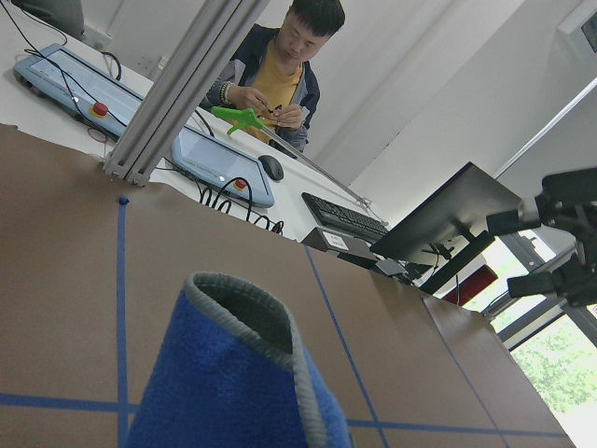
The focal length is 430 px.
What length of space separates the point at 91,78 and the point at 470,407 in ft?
3.636

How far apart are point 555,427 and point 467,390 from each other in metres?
0.386

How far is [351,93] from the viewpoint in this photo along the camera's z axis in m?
2.689

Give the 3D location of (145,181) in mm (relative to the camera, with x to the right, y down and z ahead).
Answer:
(-243, -72, 689)

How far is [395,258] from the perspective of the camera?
1.163 m

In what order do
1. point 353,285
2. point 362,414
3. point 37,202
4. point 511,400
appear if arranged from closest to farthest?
point 37,202, point 362,414, point 353,285, point 511,400

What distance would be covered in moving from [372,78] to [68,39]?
1.903 meters

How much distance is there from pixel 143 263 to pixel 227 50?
0.309 m

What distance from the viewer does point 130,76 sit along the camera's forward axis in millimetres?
1217

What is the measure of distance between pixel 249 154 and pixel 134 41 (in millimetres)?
1430

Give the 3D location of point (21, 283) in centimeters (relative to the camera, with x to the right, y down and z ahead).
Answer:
(-28.6, 5.9, 44.7)

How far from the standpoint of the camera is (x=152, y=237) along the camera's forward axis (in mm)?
630

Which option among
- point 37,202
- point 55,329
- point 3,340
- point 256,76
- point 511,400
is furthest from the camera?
point 256,76

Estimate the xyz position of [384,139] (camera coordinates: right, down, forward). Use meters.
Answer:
(0.497, -0.504, 2.512)

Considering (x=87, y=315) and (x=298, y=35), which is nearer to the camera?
(x=87, y=315)

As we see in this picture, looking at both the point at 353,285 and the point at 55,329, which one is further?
the point at 353,285

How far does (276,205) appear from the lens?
124.0 cm

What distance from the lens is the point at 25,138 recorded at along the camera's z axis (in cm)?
60.3

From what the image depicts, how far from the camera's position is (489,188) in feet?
3.532

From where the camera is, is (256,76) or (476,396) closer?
(476,396)

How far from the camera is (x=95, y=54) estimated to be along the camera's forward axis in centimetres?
118.0

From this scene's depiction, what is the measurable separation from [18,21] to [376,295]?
42.23 inches

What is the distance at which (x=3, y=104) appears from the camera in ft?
2.597
